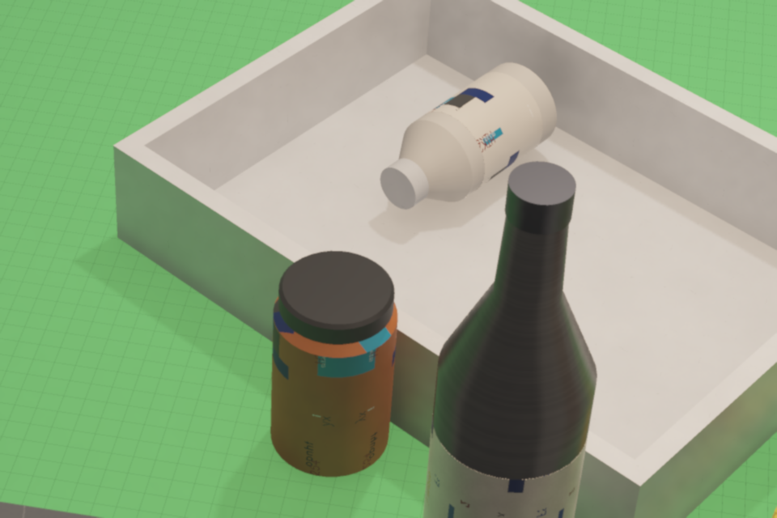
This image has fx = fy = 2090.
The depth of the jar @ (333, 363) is 1.12m.
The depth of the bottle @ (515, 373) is 0.95m.
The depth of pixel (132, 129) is 1.41m.
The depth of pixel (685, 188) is 1.37m.
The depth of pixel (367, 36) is 1.41m.
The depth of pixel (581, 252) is 1.33m.
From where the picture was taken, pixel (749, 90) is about 1.48m away.
